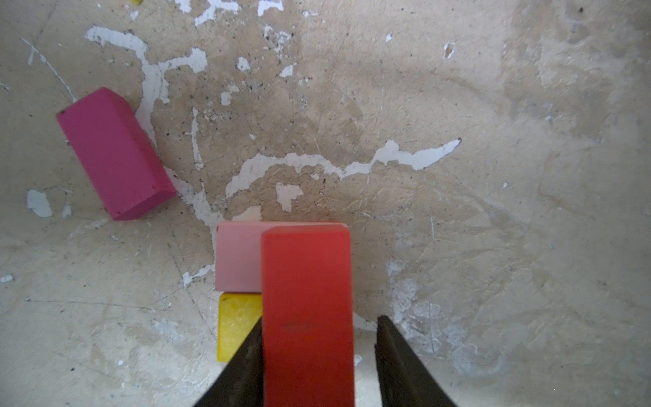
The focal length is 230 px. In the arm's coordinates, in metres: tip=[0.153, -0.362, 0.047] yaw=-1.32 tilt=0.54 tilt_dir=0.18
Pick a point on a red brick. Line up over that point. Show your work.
Red brick: at (306, 282)
Where the gripper would land: (322, 333)
Error right in the image ≈ -0.007 m
Error up in the image ≈ 0.026 m
Image right, in the arm's axes = (cos(yaw), sin(yaw)) = (cos(-1.32), sin(-1.32)) = (0.248, -0.969)
Image up, in the arm's axes = (-sin(yaw), cos(yaw)) = (0.969, 0.248)
Move = error right × image right + error up × image up = -0.007 × (0.248, -0.969) + 0.026 × (0.969, 0.248) = (0.023, 0.013) m
Goal = tip + move = (0.153, -0.362) + (0.023, 0.013) = (0.176, -0.349) m
Distance to move = √(0.023² + 0.013²) = 0.026 m
Lined up to begin with (within 0.02 m)? 0.026 ≥ 0.02, so no
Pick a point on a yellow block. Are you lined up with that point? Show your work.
Yellow block: at (237, 327)
Where the gripper would land: (322, 333)
Error right in the image ≈ -0.037 m
Error up in the image ≈ -0.001 m
Image right, in the arm's axes = (cos(yaw), sin(yaw)) = (cos(-1.32), sin(-1.32)) = (0.248, -0.969)
Image up, in the arm's axes = (-sin(yaw), cos(yaw)) = (0.969, 0.248)
Move = error right × image right + error up × image up = -0.037 × (0.248, -0.969) + (-0.001) × (0.969, 0.248) = (-0.010, 0.036) m
Goal = tip + move = (0.153, -0.362) + (-0.010, 0.036) = (0.143, -0.326) m
Distance to move = √((-0.010)² + 0.036²) = 0.037 m
Lined up (within 0.02 m)? 0.037 ≥ 0.02, so no
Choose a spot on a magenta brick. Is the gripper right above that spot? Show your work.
Magenta brick: at (116, 155)
Where the gripper would land: (322, 333)
Error right in the image ≈ -0.105 m
Error up in the image ≈ 0.074 m
Image right, in the arm's axes = (cos(yaw), sin(yaw)) = (cos(-1.32), sin(-1.32)) = (0.248, -0.969)
Image up, in the arm's axes = (-sin(yaw), cos(yaw)) = (0.969, 0.248)
Move = error right × image right + error up × image up = -0.105 × (0.248, -0.969) + 0.074 × (0.969, 0.248) = (0.046, 0.120) m
Goal = tip + move = (0.153, -0.362) + (0.046, 0.120) = (0.199, -0.242) m
Distance to move = √(0.046² + 0.120²) = 0.129 m
Lined up (within 0.02 m)? 0.129 ≥ 0.02, so no
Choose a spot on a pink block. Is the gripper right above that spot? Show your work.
Pink block: at (237, 260)
Where the gripper would land: (322, 333)
Error right in the image ≈ -0.038 m
Error up in the image ≈ 0.026 m
Image right, in the arm's axes = (cos(yaw), sin(yaw)) = (cos(-1.32), sin(-1.32)) = (0.248, -0.969)
Image up, in the arm's axes = (-sin(yaw), cos(yaw)) = (0.969, 0.248)
Move = error right × image right + error up × image up = -0.038 × (0.248, -0.969) + 0.026 × (0.969, 0.248) = (0.016, 0.043) m
Goal = tip + move = (0.153, -0.362) + (0.016, 0.043) = (0.169, -0.319) m
Distance to move = √(0.016² + 0.043²) = 0.046 m
Lined up (within 0.02 m)? 0.046 ≥ 0.02, so no
